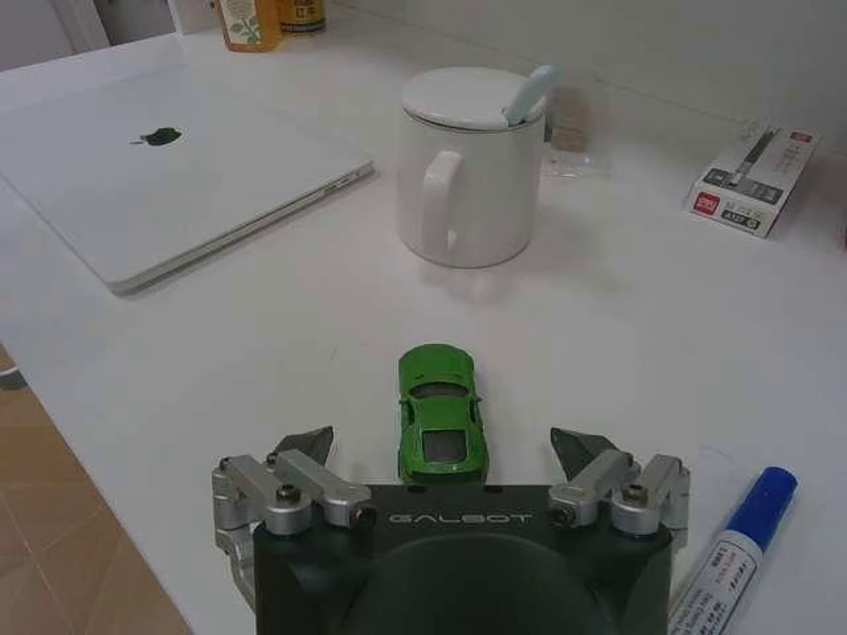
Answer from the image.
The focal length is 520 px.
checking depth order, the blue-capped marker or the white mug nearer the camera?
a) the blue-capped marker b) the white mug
a
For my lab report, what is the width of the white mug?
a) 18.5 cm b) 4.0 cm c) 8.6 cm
c
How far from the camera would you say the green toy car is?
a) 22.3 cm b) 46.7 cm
a
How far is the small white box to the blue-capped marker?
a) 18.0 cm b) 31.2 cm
b
